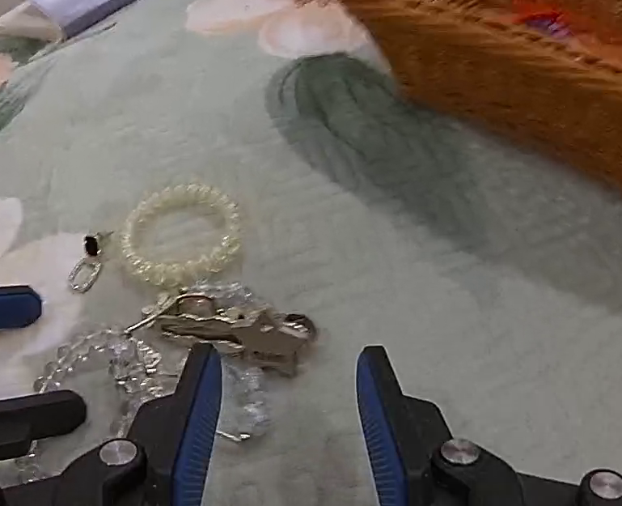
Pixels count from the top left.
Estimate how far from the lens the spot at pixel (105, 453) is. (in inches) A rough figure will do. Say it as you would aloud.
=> Three inches.
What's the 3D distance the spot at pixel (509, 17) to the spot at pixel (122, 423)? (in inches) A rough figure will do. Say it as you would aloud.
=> Twelve inches.
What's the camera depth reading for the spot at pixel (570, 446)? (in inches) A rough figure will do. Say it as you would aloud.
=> Five inches.
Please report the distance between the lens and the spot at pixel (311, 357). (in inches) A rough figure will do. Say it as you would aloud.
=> Six inches.
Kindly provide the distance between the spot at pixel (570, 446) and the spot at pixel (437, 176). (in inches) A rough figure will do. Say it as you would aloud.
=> Five inches.
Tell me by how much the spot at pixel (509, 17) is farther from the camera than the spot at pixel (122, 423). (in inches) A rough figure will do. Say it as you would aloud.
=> Five inches.
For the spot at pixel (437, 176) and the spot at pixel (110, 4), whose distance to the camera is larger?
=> The spot at pixel (110, 4).
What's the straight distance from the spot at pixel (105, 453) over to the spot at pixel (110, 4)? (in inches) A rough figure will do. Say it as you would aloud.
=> Seventeen inches.
